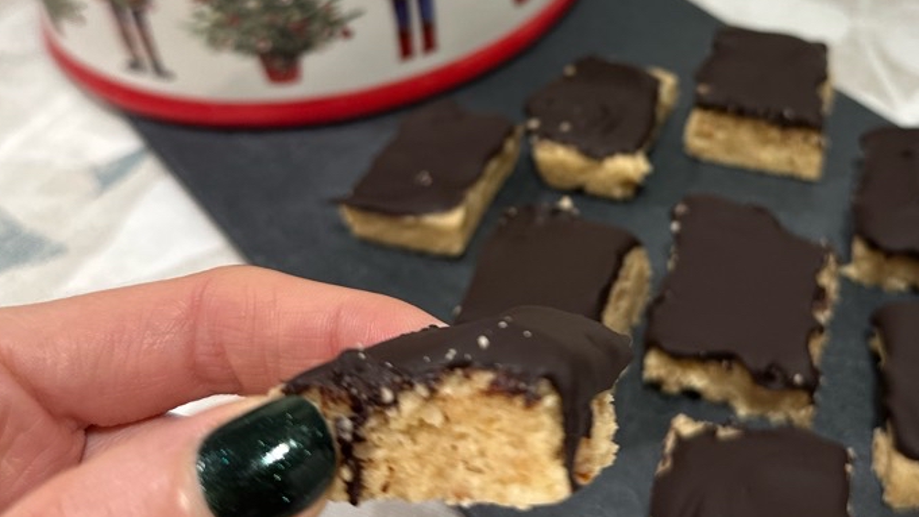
Out of the bite-sized dessert square at pixel (474, 411) and the surface at (400, 267), the one further from the camera is the surface at (400, 267).
The z-distance from the camera to the surface at (539, 239) is 27 centimetres.
From where the picture was taken, the surface at (856, 289) is about 28 centimetres away.
The depth of the surface at (611, 269) is 26 centimetres.
Straight-line distance, the surface at (400, 267) to the bite-sized dessert square at pixel (474, 411): 10 centimetres.
The Euclidean distance from the surface at (539, 239) to the surface at (856, 289) measures 5 centimetres.
